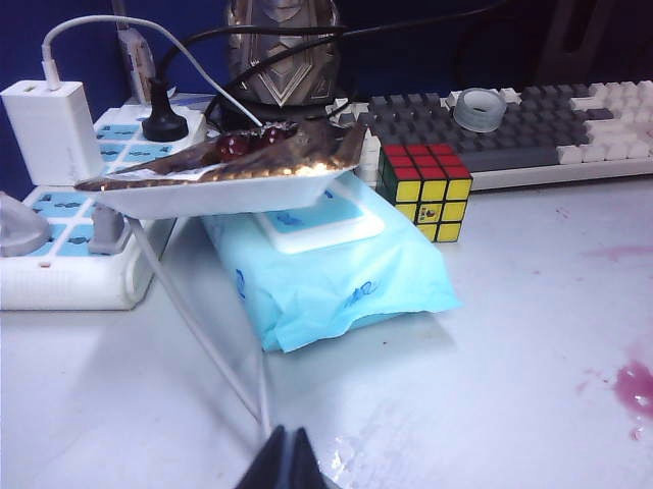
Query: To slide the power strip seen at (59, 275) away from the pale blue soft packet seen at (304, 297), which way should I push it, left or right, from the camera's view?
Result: left
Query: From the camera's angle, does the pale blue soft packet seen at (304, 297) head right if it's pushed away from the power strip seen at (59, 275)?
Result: yes
